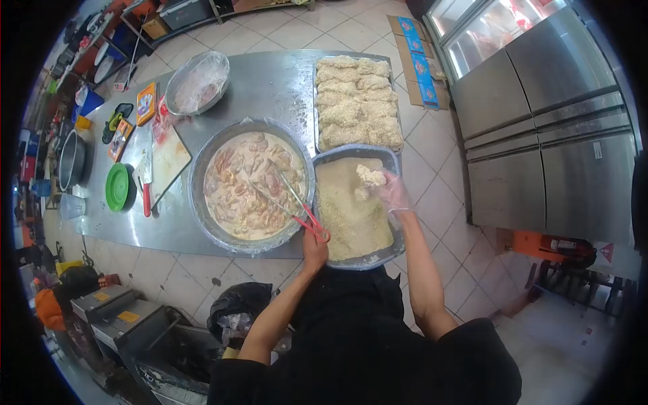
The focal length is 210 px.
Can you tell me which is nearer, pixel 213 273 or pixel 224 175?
pixel 224 175

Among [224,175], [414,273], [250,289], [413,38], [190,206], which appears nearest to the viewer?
[414,273]

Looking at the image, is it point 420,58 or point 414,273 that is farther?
point 420,58

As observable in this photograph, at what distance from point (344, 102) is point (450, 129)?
143.0cm

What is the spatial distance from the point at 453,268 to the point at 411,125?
1.28m

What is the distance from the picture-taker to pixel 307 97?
653 mm

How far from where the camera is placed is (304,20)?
1403 mm

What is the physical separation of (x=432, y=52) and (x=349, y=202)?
2066 millimetres

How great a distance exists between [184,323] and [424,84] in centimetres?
312.3

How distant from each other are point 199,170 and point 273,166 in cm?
23.2

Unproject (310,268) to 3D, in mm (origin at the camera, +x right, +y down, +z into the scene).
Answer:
(-53, 164, 511)

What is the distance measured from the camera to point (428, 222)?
1477 millimetres

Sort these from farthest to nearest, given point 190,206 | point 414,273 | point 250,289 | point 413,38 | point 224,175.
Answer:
1. point 413,38
2. point 250,289
3. point 224,175
4. point 190,206
5. point 414,273

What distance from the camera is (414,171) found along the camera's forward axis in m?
1.51

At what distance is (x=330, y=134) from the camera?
1.851ft

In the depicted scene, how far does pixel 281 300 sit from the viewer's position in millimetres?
435

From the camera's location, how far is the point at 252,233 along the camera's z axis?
1.895ft

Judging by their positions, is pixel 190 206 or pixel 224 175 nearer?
pixel 190 206

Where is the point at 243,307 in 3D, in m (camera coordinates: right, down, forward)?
(-0.550, 0.655, 1.099)

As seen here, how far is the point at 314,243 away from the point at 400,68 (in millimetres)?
1762

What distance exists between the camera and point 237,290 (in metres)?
1.30

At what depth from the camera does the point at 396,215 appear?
1.581 feet

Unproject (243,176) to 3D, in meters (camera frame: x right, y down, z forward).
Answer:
(-0.261, -0.080, 0.574)
